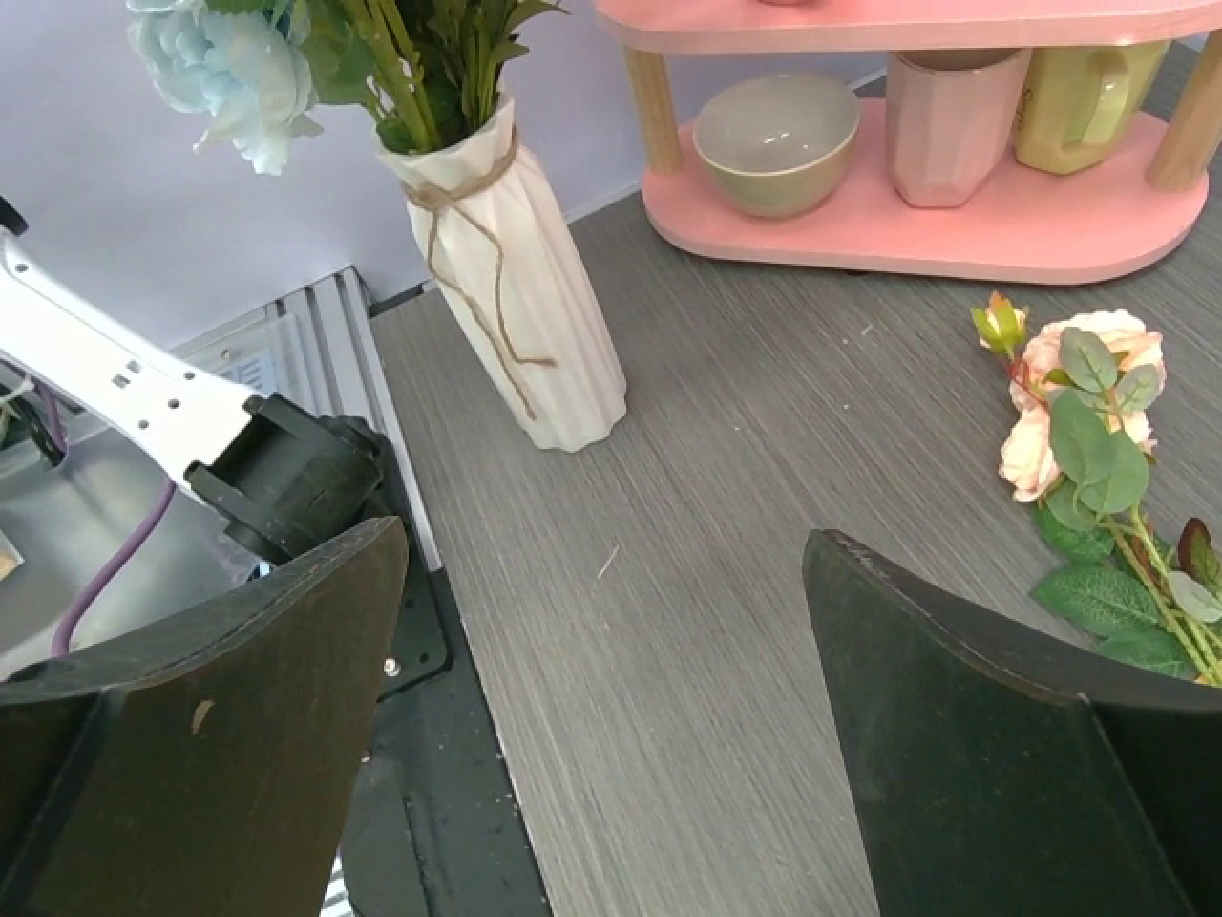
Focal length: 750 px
so where's the pale-blue bloom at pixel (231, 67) relative to the camera? x, y, z please, in centimeters, axes x right, y down, z forward.
-11.9, -12.1, 22.9

What is the position of the vase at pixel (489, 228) in centimeters, measured from the camera along the axes x right, y down, z forward?
-6.0, -11.0, 36.0

